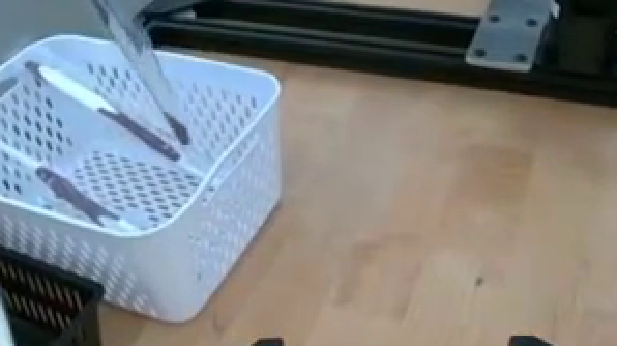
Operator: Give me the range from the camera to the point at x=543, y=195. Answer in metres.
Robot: The estimated depth of the point at x=543, y=195 from the camera is 0.432 m.
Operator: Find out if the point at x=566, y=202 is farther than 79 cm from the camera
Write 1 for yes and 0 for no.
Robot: 0
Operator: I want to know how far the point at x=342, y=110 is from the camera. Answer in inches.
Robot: Looking through the camera, the point at x=342, y=110 is about 20.6 in away.
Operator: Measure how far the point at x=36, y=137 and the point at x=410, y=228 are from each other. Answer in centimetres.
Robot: In the real scene, the point at x=36, y=137 and the point at x=410, y=228 are separated by 26.8 cm, point to point.
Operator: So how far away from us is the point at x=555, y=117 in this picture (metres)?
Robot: Looking through the camera, the point at x=555, y=117 is about 0.492 m away.
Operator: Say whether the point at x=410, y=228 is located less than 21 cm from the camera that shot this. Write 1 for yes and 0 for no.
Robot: 0
